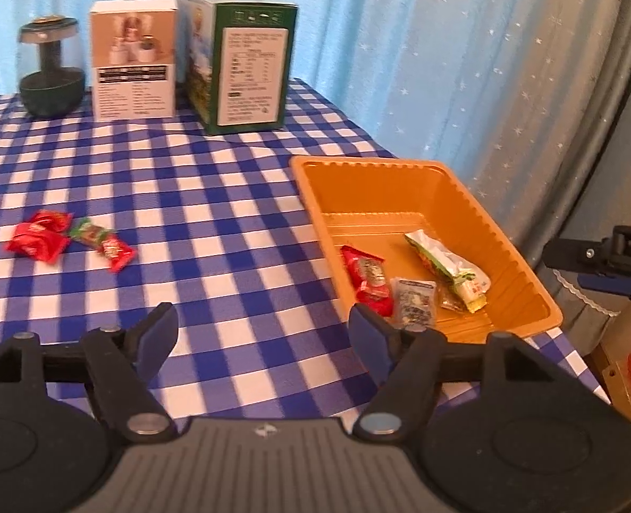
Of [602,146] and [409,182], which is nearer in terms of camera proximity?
[409,182]

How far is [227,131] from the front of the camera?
56.6cm

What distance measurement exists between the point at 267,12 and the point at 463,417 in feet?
1.786

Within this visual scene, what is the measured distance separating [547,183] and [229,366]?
1194 millimetres

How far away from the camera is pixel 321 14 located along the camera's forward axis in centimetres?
74.4

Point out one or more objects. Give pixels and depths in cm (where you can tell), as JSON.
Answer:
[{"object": "orange tray", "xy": [387, 185], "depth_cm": 48.1}, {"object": "grey packet", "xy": [413, 299], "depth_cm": 37.0}, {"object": "green box", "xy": [241, 60], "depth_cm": 49.8}, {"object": "white box", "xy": [134, 57], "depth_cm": 49.5}, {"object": "red packet", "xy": [364, 276], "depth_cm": 37.1}, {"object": "dark glass jar", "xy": [50, 66]}]

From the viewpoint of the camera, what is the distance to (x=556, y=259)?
0.714 feet

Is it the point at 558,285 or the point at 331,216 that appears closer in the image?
the point at 331,216

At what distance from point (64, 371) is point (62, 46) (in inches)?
25.59

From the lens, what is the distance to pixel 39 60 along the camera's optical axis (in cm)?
47.2

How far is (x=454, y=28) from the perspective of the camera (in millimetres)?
803

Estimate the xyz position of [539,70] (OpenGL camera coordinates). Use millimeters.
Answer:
(693, 523, -955)

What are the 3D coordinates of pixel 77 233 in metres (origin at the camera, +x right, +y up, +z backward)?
(-0.242, 0.019, -0.355)

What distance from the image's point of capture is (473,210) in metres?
0.437

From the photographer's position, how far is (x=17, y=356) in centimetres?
7.3

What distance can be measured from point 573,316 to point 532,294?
3.452 feet

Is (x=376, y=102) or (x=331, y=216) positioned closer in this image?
(x=331, y=216)

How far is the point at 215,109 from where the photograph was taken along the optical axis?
0.533 m
